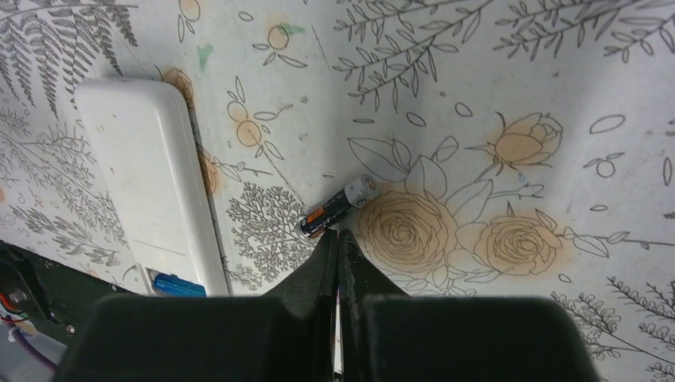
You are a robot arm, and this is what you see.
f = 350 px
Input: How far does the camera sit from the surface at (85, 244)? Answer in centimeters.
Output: Roughly 24.6cm from the viewpoint.
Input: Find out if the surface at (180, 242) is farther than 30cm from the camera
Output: No
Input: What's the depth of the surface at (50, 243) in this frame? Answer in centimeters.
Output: Estimated at 26.7cm.
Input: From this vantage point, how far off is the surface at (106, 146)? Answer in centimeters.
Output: The surface at (106, 146) sits about 15.7cm away.
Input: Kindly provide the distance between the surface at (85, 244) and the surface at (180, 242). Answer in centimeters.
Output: 13.0cm
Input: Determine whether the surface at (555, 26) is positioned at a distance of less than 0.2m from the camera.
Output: Yes
